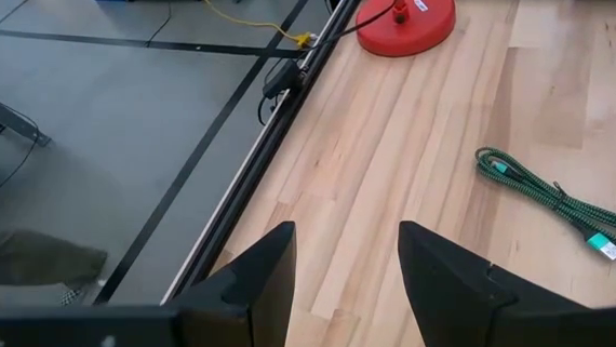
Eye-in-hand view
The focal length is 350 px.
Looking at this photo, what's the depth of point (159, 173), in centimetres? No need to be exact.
183 centimetres
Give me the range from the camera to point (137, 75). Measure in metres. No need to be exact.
2.42 metres
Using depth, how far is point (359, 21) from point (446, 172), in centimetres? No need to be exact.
30 centimetres
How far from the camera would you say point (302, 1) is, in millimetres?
2336 millimetres
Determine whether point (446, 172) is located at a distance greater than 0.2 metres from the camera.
yes
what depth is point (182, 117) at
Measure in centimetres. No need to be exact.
202 centimetres
